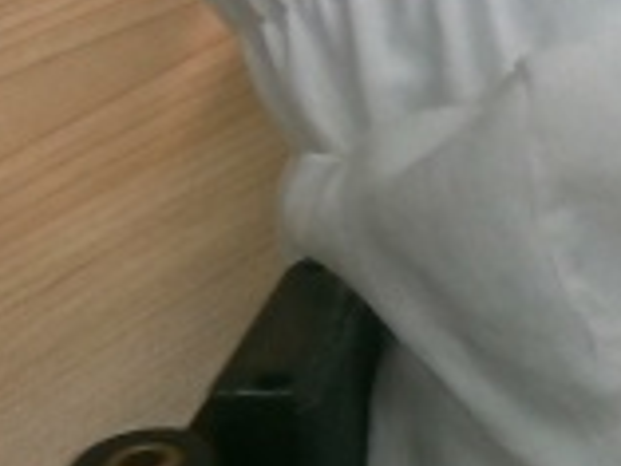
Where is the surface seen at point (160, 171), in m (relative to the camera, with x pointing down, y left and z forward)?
(-0.008, 0.020, 0.128)

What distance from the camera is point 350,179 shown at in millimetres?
91

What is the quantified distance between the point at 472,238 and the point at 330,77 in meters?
0.026

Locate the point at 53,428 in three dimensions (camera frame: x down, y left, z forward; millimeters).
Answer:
(24, 31, 112)

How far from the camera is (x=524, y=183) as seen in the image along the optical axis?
0.080m

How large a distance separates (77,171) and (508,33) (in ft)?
0.221

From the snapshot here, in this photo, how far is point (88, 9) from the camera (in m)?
0.144

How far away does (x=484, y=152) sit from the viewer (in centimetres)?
8.2

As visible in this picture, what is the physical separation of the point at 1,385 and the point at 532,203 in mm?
72

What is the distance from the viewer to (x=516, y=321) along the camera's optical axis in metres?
0.080

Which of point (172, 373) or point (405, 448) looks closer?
point (405, 448)

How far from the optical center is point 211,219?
0.123m

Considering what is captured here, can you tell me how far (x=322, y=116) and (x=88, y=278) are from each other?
0.044m

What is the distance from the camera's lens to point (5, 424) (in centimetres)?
11.3

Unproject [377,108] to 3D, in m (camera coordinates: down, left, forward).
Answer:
(-0.013, -0.008, 0.094)

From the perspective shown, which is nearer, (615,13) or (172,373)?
(615,13)

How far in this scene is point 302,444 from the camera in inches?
2.77

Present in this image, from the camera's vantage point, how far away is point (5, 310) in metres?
0.121

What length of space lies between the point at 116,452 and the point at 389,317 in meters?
0.030

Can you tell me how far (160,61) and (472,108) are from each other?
63 mm
